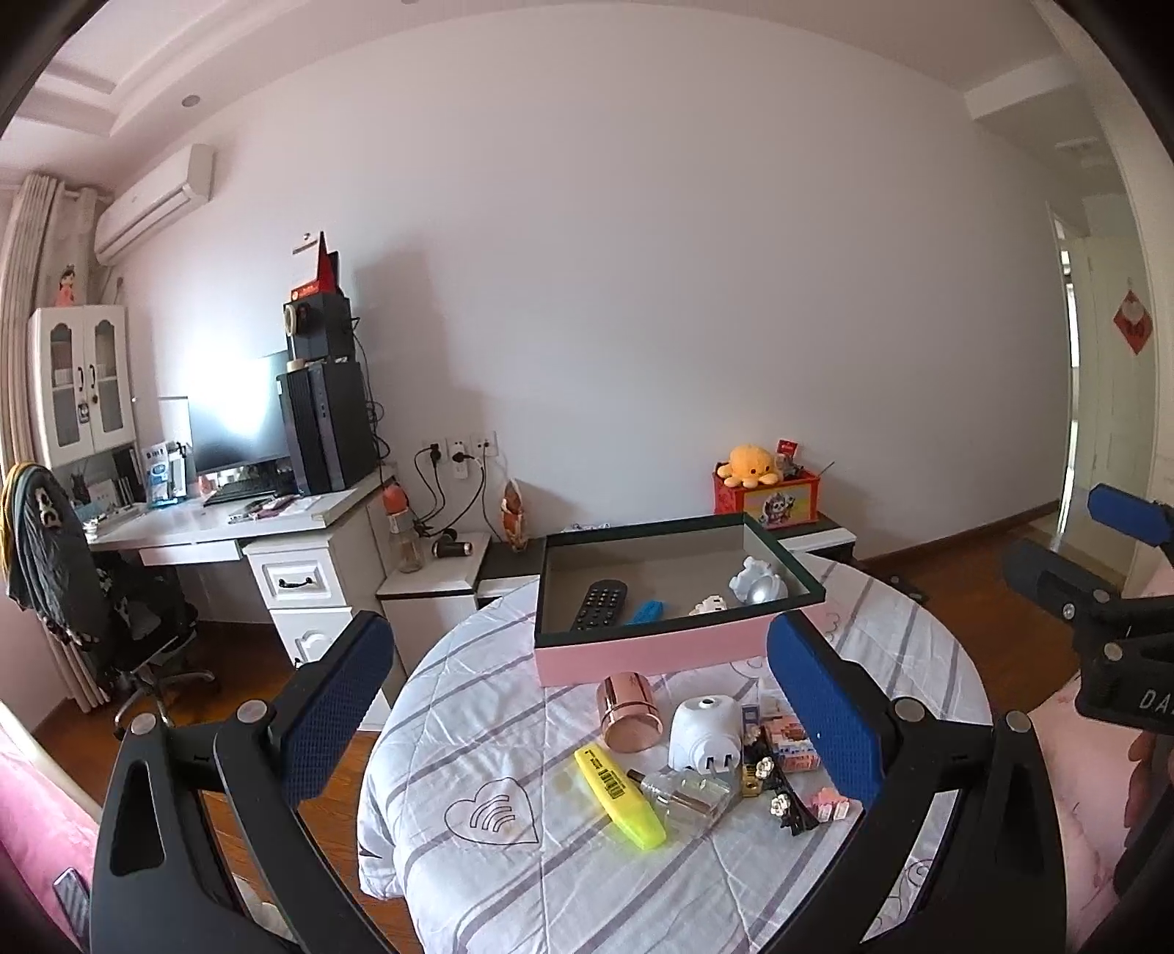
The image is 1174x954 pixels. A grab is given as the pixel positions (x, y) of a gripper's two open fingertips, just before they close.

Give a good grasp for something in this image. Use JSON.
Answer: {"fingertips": [[586, 725], [666, 710]]}

